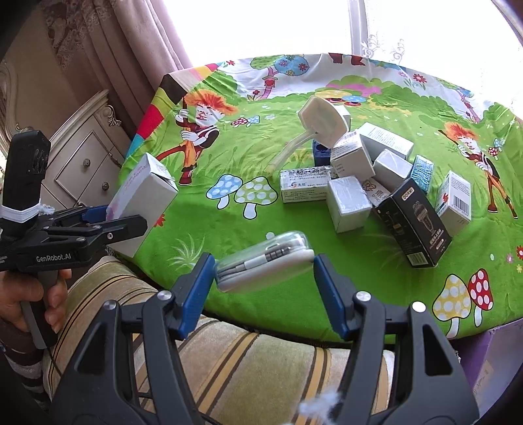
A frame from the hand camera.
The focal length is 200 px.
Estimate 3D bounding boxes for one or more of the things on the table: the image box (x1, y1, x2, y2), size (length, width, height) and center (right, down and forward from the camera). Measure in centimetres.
1. black box: [377, 178, 451, 268]; [8.3, 4.3, 5.9]; [15.2, 1.9, 15.8] cm

